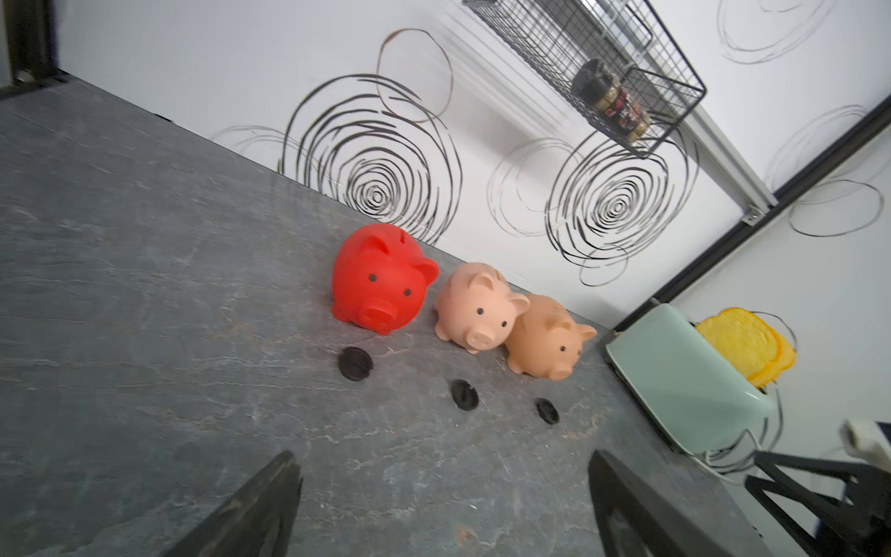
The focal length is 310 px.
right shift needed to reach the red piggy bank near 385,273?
no
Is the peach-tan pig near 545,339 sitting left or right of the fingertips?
For the peach-tan pig near 545,339, it's right.
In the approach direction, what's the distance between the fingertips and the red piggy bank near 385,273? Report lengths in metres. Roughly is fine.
About 0.21 metres, forward only.
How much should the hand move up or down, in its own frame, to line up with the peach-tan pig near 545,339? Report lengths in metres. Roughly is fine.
In the gripper frame, the vertical correction needed to align with the peach-tan pig near 545,339 is 0.17 metres down.
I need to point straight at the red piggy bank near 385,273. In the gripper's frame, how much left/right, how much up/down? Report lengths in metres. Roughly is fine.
Go 0.05 metres to the left and 0.04 metres down.
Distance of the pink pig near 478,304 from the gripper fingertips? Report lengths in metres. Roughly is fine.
0.28 metres.
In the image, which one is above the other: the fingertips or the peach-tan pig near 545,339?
The peach-tan pig near 545,339 appears above the fingertips in the image.
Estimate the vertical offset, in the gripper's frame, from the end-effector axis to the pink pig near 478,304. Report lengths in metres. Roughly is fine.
The gripper's vertical error to the pink pig near 478,304, expressed in its own frame, is 0.10 metres down.
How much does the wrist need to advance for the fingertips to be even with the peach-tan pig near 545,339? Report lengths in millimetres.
That'd be 278 millimetres.
